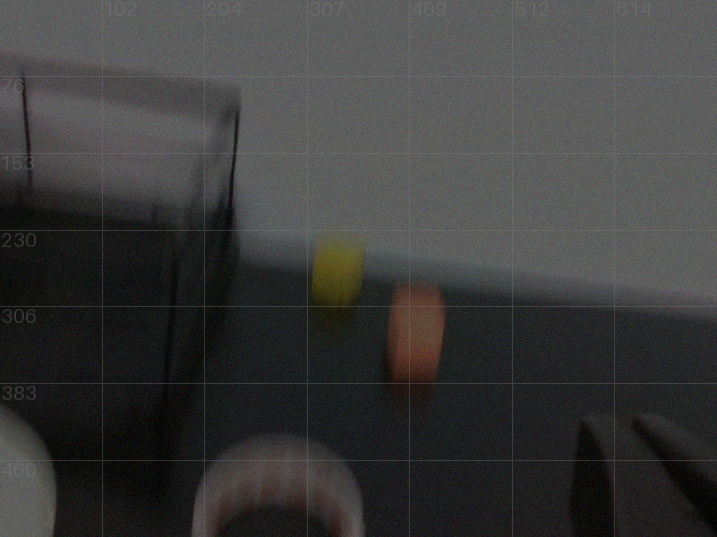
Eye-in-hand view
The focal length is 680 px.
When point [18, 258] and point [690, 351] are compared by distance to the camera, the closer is point [18, 258].
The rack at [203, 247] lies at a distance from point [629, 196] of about 17 inches.
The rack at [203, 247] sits 24 inches from the camera.
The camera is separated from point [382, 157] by 27 inches.
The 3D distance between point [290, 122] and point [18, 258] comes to 11 inches.
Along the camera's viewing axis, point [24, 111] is 26 inches out.
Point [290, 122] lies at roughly 26 inches from the camera.
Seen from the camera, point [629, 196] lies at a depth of 28 inches.
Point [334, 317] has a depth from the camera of 25 inches.
